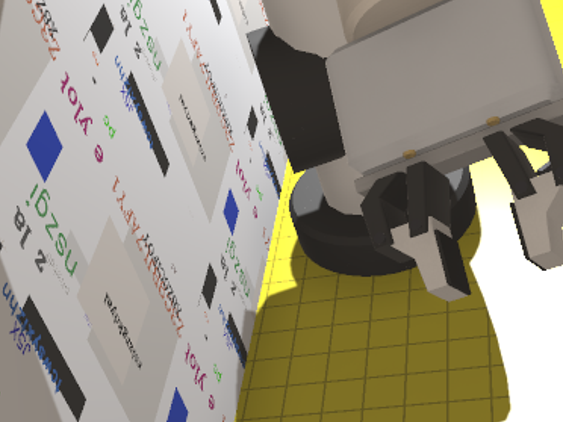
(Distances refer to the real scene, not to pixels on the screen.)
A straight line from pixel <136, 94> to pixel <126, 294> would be 11.6 centimeters long.
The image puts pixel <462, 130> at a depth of 40.0 centimeters.
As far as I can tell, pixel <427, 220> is 39.8 centimeters from the camera.
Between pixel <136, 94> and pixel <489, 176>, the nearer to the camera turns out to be pixel <136, 94>.
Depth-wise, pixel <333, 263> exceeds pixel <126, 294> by 20.2 centimeters.
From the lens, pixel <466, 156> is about 40.6 centimeters away.
